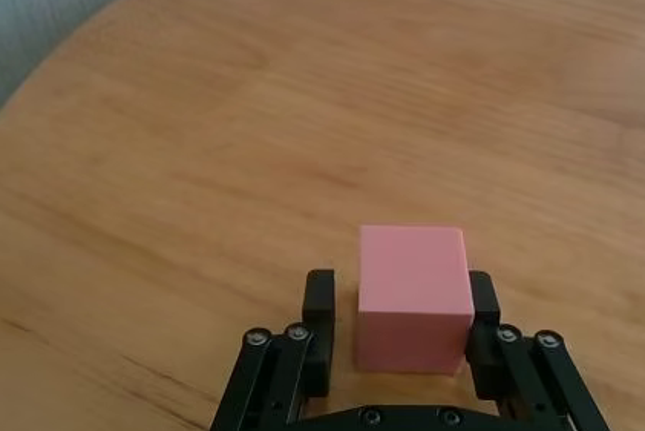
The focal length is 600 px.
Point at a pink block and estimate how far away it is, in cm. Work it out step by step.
Pixel: (414, 295)
Edges: (413, 372), (418, 228)
Span in pixels = sqrt((418 - 413)**2 + (372 - 228)**2) = 144 px
Real span ~ 4.0 cm
Depth = focal length * real span / span in pixels = 600 * 4.0 / 144 = 16.7 cm
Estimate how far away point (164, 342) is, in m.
0.179
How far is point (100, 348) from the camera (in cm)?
17.6
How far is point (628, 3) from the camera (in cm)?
36.4
